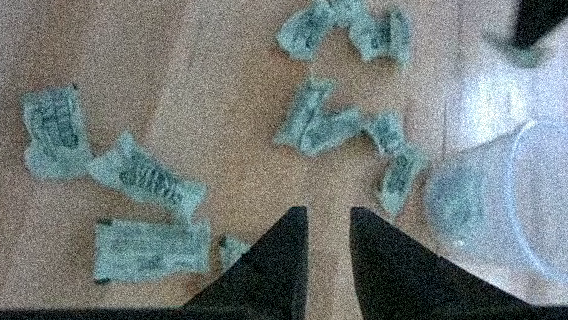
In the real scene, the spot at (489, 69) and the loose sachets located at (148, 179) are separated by 32.4 centimeters, point to point.
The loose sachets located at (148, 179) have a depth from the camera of 21.0 centimeters.
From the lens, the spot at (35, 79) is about 20.5 centimeters away.
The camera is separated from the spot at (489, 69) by 37.1 centimeters.
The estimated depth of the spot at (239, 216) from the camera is 23.9 centimeters.
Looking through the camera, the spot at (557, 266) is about 24.9 centimeters away.
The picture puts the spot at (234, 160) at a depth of 24.4 centimeters.
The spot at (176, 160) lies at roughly 22.9 centimeters from the camera.
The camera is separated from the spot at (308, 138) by 26.3 centimeters.
